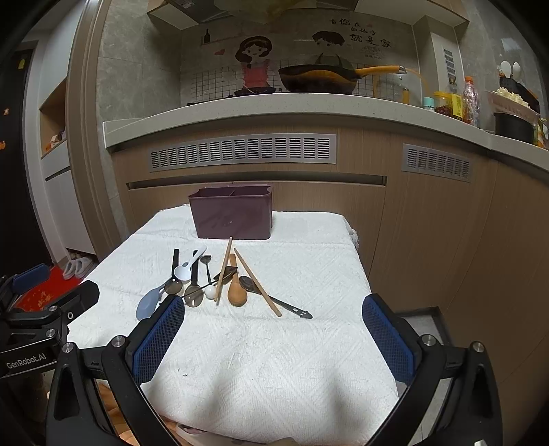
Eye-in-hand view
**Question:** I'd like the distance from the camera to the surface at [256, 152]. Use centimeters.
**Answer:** 54.5

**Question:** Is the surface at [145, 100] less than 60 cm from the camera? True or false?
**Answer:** false

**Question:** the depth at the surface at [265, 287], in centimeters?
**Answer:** 33.8

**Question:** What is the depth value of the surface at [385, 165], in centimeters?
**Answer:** 50.1

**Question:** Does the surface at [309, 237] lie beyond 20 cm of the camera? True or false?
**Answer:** true

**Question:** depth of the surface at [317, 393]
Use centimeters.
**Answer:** 17.5

